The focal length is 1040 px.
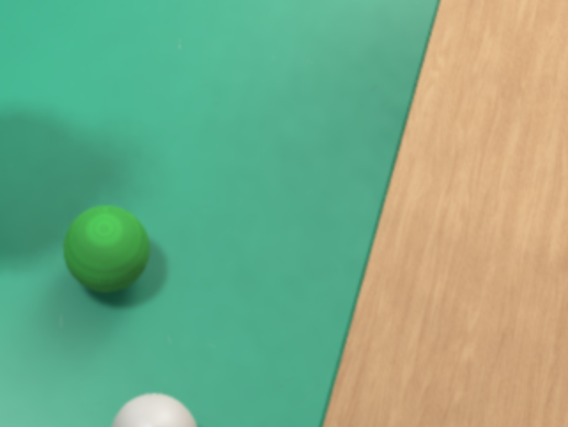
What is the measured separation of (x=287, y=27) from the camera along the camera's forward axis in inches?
24.23

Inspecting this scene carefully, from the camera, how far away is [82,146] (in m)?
0.562

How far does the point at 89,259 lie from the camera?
48.9 cm

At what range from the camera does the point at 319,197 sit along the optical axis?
56.0 centimetres

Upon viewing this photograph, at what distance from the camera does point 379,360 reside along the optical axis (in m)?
1.461

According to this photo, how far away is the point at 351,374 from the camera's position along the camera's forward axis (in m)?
1.446
